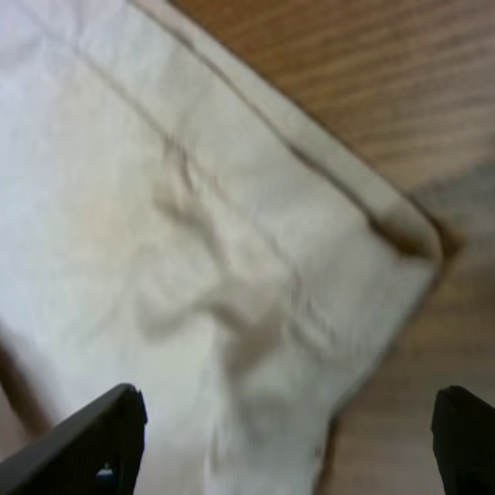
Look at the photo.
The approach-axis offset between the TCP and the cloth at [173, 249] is 9 centimeters.
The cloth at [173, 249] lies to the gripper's left.
